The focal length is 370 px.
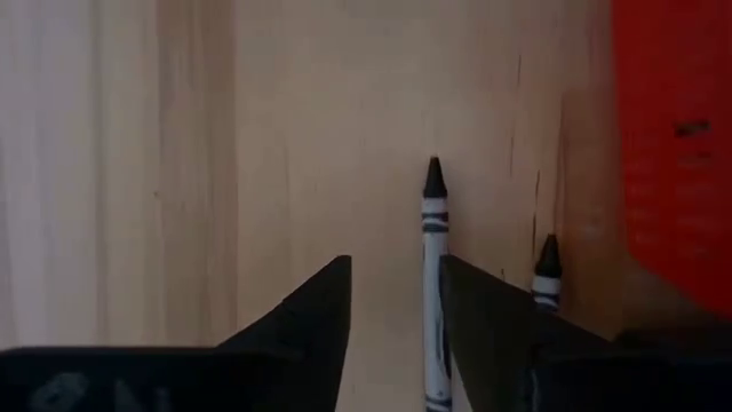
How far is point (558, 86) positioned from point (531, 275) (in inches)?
2.47

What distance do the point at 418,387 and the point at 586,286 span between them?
0.07 meters

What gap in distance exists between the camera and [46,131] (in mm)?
132

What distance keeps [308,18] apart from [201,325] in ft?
0.37

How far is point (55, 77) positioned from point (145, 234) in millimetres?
65

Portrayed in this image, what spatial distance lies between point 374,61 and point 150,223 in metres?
0.10

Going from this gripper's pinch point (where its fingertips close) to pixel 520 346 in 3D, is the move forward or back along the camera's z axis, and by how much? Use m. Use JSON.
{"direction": "back", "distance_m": 0.047}

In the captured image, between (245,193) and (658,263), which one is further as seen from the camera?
(245,193)

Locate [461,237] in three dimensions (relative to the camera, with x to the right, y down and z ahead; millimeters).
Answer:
(31, 9, 124)

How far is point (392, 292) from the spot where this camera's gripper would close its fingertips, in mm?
19

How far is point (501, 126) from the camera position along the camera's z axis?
0.12 meters

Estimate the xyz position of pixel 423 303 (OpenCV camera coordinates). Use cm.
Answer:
(1.8, 3.1, 12.2)

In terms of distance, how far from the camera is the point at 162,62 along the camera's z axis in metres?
0.13

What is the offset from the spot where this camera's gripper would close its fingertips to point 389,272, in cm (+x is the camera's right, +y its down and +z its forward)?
(-0.3, 0.3, 1.7)

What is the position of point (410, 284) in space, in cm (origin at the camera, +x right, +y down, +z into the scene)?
(1.4, 2.6, 12.6)

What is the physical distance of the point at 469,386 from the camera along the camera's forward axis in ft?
0.28

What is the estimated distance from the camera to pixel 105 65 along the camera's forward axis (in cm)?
13.0

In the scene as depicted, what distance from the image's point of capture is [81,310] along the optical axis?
0.440ft

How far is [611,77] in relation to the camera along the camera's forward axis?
11.9cm

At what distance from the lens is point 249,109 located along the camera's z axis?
12.7 cm

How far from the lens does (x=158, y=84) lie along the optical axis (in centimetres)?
12.9

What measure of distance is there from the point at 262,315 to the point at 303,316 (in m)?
0.07

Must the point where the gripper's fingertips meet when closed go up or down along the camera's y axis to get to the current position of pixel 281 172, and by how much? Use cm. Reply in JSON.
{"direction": "up", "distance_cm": 3.2}

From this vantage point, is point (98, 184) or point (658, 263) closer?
point (658, 263)

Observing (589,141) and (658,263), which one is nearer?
(658,263)
